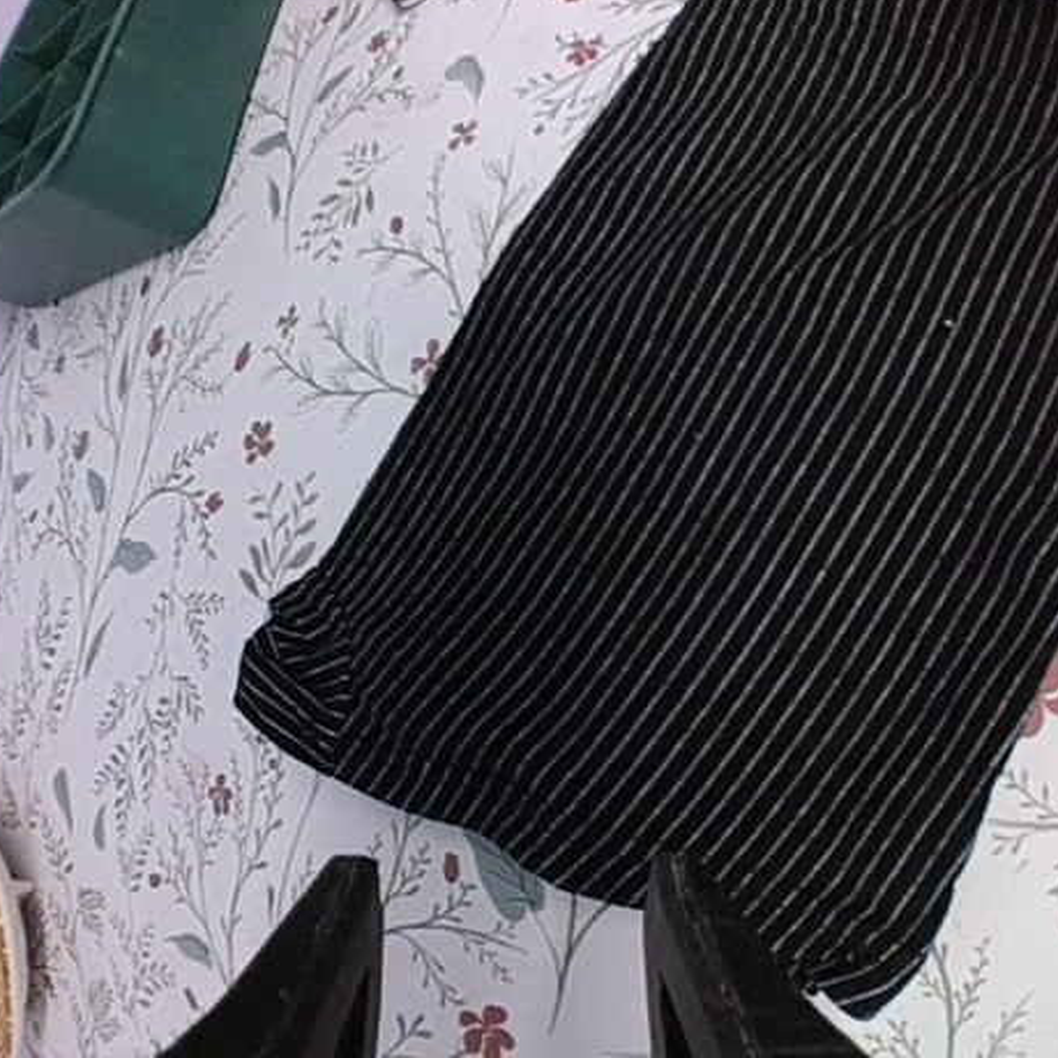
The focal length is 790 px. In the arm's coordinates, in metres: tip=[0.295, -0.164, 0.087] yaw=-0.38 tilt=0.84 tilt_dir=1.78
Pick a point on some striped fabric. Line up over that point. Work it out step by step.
Striped fabric: at (711, 572)
Where the gripper would land: (700, 804)
Gap right in the picture ≈ 0.003 m
Gap up in the picture ≈ 0.051 m
Picture right, in the arm's axes = (cos(yaw), sin(yaw)) = (cos(-0.38), sin(-0.38)) = (0.929, -0.371)
Picture up, in the arm's axes = (-sin(yaw), cos(yaw)) = (0.371, 0.929)
Move = gap right · picture right + gap up · picture up = 0.003 · (0.929, -0.371) + 0.051 · (0.371, 0.929) = (0.022, 0.046) m
New position = tip + move = (0.295, -0.164) + (0.022, 0.046) = (0.317, -0.118) m
Length of the move = √(0.022² + 0.046²) = 0.051 m
Lined up already (within 0.02 m)? 0.051 ≥ 0.02, so no
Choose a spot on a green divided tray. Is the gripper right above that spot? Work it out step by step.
Green divided tray: at (91, 169)
Where the gripper would land: (700, 804)
Gap right in the picture ≈ -0.210 m
Gap up in the picture ≈ 0.216 m
Picture right, in the arm's axes = (cos(yaw), sin(yaw)) = (cos(-0.38), sin(-0.38)) = (0.929, -0.371)
Picture up, in the arm's axes = (-sin(yaw), cos(yaw)) = (0.371, 0.929)
Move = gap right · picture right + gap up · picture up = -0.210 · (0.929, -0.371) + 0.216 · (0.371, 0.929) = (-0.115, 0.279) m
New position = tip + move = (0.295, -0.164) + (-0.115, 0.279) = (0.180, 0.115) m
Length of the move = √((-0.115)² + 0.279²) = 0.302 m
Lined up (within 0.02 m)? 0.302 ≥ 0.02, so no
